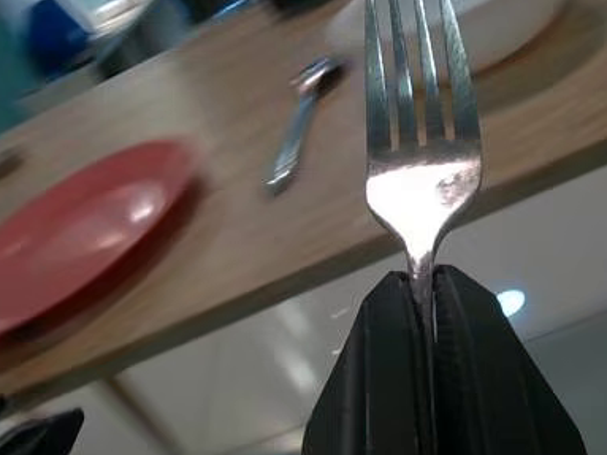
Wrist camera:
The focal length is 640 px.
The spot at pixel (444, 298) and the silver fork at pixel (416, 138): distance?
4.9 centimeters
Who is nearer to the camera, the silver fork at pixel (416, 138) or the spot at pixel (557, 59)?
the silver fork at pixel (416, 138)
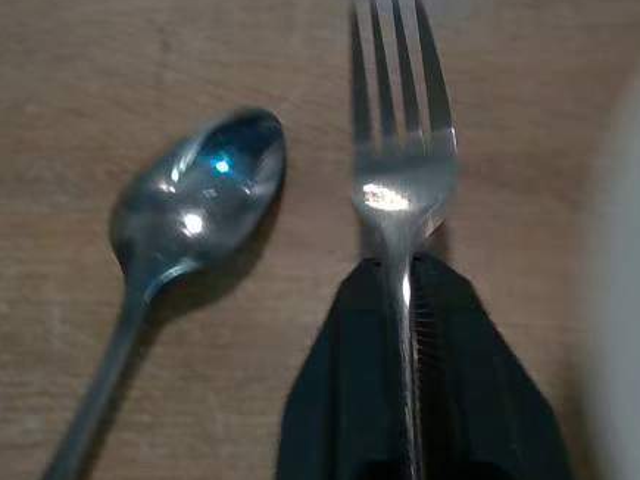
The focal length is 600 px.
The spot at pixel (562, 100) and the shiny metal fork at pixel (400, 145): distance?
5.7 centimeters
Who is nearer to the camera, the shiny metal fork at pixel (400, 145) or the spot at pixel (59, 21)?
the shiny metal fork at pixel (400, 145)
